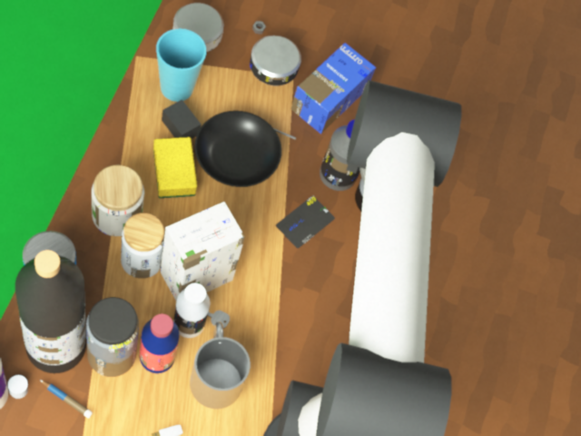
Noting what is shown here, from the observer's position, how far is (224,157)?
181.0 centimetres

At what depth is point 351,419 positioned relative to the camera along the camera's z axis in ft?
3.306

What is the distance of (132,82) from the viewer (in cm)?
185.0

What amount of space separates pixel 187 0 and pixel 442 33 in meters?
0.460

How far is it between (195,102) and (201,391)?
0.519m

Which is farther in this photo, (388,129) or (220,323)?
(220,323)

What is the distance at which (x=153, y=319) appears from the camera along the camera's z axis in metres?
1.529

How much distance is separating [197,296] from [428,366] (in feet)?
1.918

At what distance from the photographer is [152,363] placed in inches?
63.10

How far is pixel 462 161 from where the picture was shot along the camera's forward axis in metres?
1.883

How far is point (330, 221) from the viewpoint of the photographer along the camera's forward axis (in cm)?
179.3

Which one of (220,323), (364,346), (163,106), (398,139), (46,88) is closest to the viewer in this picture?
(364,346)

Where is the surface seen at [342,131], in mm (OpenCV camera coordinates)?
(81, -135, 1724)

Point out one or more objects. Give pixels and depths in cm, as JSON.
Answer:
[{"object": "bowl", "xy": [238, 148], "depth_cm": 182.2}, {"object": "bottle", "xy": [192, 311], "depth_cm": 158.8}]

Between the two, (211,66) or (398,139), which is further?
(211,66)

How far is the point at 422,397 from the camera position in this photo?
101.6 cm

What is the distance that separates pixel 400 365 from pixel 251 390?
0.648 m

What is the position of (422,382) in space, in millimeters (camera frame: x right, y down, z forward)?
(122, 152, 1024)
